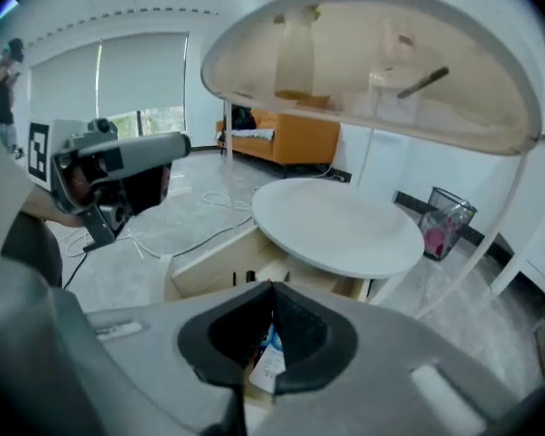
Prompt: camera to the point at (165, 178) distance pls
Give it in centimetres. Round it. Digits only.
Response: 15

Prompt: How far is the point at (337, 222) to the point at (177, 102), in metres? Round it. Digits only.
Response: 3.55

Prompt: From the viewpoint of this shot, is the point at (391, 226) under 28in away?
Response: yes

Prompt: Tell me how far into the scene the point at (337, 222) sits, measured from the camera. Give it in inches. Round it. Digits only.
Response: 12

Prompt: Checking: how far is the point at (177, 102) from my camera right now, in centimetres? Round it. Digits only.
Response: 210

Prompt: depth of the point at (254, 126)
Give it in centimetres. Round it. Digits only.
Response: 169

